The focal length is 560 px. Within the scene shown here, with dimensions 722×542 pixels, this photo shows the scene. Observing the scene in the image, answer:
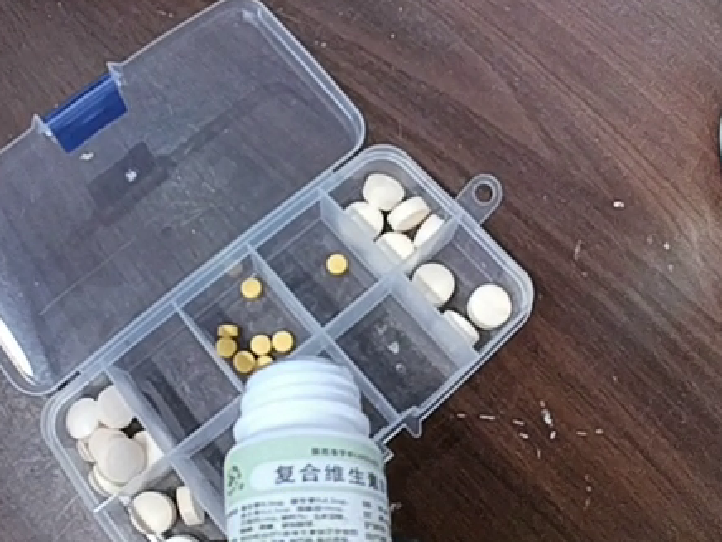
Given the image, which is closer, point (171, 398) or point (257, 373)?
point (257, 373)

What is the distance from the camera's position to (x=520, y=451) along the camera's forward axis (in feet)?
0.487

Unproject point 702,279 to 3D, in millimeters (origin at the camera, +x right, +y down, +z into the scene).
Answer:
(117, 3, 167)

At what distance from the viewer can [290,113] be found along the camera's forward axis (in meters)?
0.182

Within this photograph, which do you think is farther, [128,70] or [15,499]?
[128,70]

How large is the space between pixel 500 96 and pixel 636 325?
9.0cm

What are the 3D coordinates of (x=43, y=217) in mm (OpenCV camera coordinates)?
(-106, -18, 167)

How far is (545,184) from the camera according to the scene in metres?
0.176

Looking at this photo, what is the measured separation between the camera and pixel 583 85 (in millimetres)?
191

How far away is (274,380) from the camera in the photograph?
0.319 feet

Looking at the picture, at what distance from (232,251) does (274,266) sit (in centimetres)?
1.3

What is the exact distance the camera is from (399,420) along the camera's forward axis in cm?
13.2

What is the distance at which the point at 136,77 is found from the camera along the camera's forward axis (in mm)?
186

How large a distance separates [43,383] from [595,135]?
0.654 feet

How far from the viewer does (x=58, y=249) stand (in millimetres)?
163

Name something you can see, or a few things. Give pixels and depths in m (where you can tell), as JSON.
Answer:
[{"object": "white labelled bottle", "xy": [307, 509], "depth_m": 0.078}, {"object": "clear pill box", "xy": [404, 335]}]

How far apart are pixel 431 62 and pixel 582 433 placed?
0.133 metres
